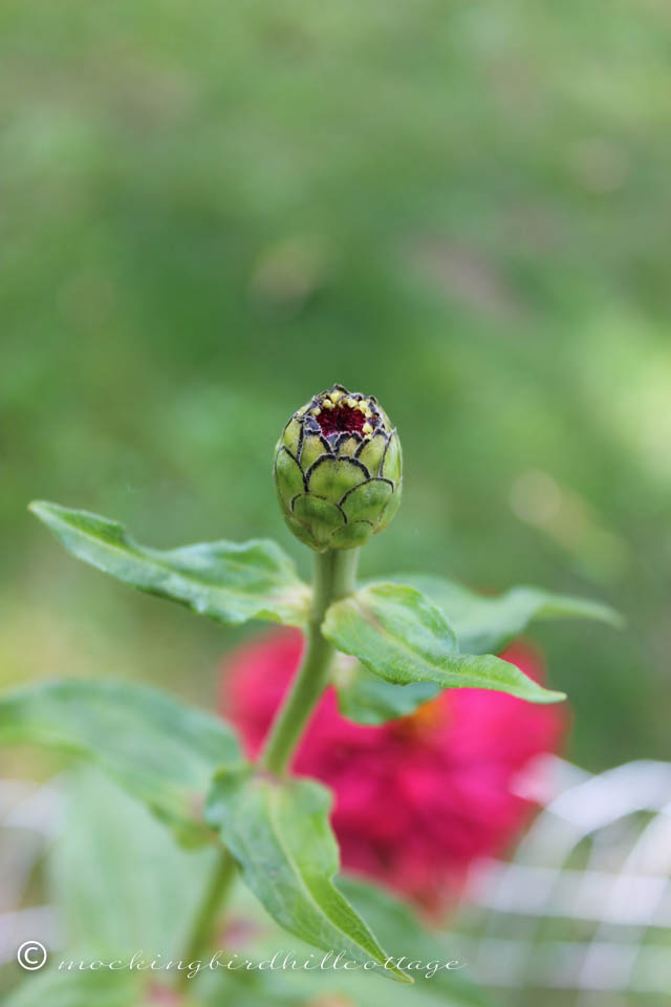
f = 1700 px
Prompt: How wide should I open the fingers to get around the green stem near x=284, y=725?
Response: 0.004m

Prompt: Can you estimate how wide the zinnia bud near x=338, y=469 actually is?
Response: 0.017m

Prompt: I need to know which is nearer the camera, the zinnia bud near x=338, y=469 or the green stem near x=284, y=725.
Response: the zinnia bud

